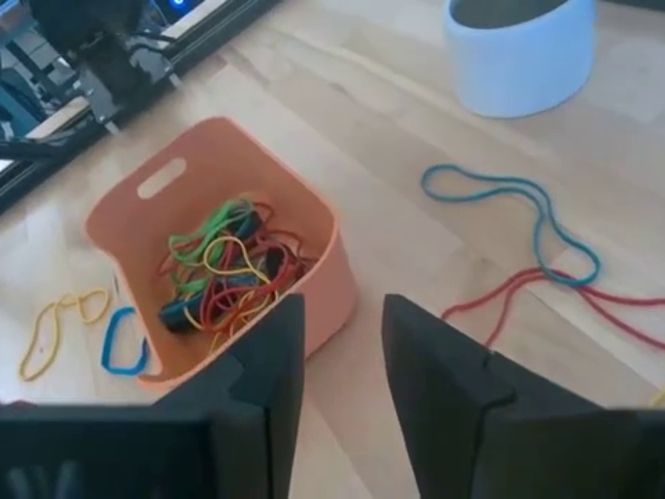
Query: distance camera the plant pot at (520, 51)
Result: Estimated at 308 mm.
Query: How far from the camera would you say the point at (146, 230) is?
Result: It's 377 mm away.
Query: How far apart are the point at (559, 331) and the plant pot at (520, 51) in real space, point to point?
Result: ~185 mm
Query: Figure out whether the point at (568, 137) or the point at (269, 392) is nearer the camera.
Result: The point at (269, 392) is closer.
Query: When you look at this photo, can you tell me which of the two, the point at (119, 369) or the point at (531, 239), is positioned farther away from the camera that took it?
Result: The point at (119, 369) is further away.
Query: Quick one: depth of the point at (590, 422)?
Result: 45 mm or so.
